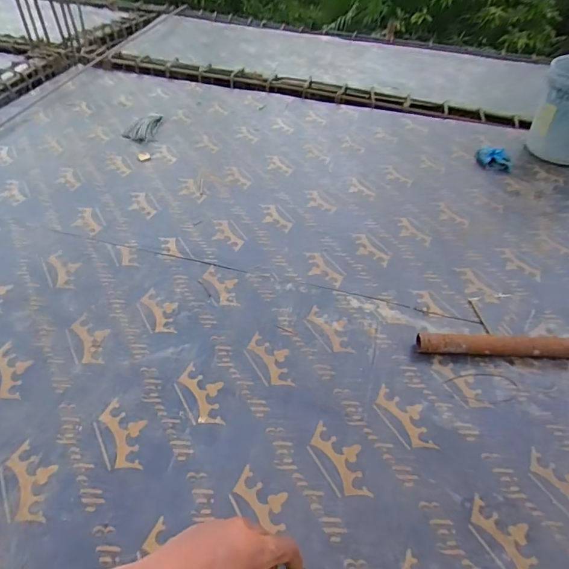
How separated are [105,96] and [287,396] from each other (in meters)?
1.631

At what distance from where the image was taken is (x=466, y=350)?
1.000m

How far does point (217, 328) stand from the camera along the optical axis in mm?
1052

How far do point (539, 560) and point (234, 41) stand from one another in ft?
8.403

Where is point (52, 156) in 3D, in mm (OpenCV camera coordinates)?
(-852, -470, 1550)

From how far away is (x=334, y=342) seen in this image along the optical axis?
103.4 centimetres

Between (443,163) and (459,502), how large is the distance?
1.164 metres

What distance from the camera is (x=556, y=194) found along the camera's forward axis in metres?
1.383

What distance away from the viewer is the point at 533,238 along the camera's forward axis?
4.181 ft

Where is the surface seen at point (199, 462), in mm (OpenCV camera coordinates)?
(-167, 352, 836)

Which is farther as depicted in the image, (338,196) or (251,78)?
(251,78)

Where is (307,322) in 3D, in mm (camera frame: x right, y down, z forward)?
(57, 96, 1074)

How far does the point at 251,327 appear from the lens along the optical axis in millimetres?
1061

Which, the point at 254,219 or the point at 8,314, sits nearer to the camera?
the point at 8,314

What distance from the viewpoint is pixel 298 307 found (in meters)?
1.107

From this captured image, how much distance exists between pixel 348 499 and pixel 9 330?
34.49 inches

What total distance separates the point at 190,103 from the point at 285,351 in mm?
1363

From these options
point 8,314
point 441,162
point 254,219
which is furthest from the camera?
point 441,162

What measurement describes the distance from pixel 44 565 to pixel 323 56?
2.372 meters

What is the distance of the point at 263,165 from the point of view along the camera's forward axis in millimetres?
1547

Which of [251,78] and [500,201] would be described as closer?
[500,201]

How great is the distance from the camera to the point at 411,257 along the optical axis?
1238mm

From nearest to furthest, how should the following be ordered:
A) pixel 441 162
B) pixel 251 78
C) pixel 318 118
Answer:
pixel 441 162
pixel 318 118
pixel 251 78
